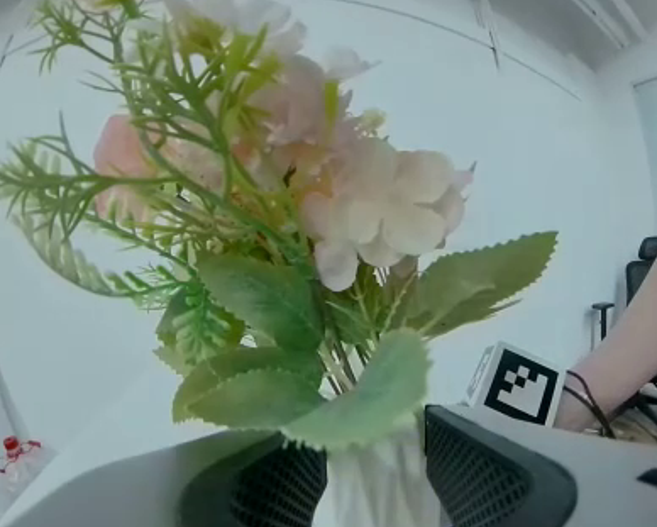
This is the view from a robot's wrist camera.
Camera distance of the spot at (525, 90), in m?
The spot at (525, 90) sits about 0.988 m away.
Camera distance of the spot at (578, 151), in m?
The spot at (578, 151) sits about 0.970 m away.
Camera distance of the spot at (364, 188), in m?
The spot at (364, 188) sits about 0.090 m away.
Camera distance of the spot at (546, 177), in m?
The spot at (546, 177) sits about 0.943 m away.
Camera distance of the spot at (476, 202), in m?
The spot at (476, 202) sits about 0.906 m away.
Camera distance of the spot at (430, 58), in m?
The spot at (430, 58) sits about 0.932 m away.
the depth at the spot at (512, 144), in m?
About 0.942 m.
